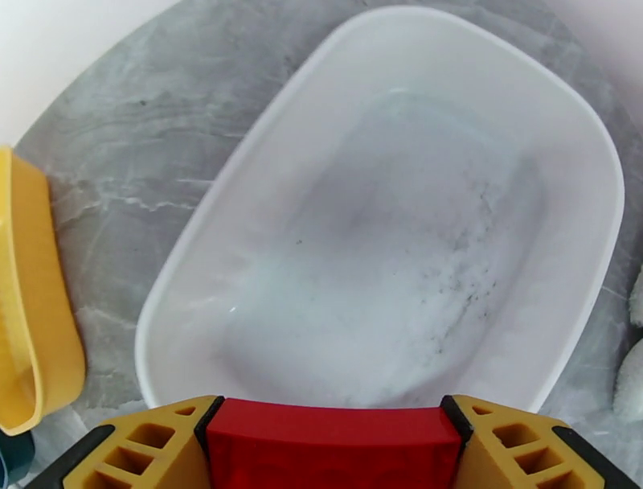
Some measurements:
Measured in 3D, the distance from the point at (209, 164) to the white container at pixel (193, 258) is 9.2 centimeters.
The straight-line distance between the point at (353, 400) and the point at (194, 57) is 27.0 centimeters.
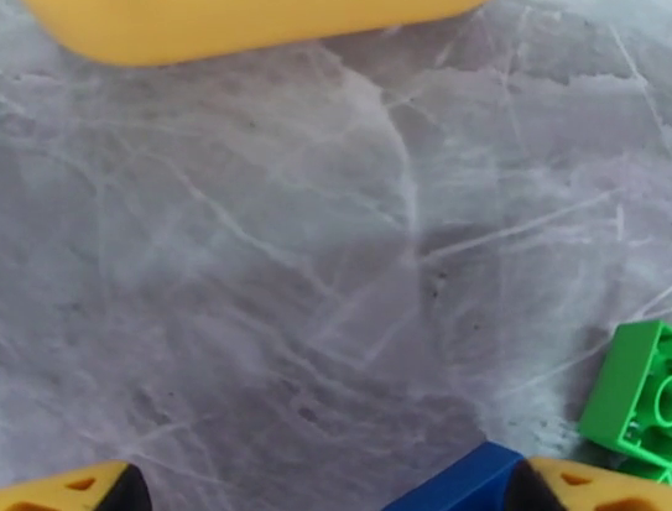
Measured in 3D, the distance from the point at (446, 309) to the point at (72, 332) is 8.9 centimeters.
The straight-line distance between the point at (121, 180) and the point at (208, 135) is 2.4 centimeters.
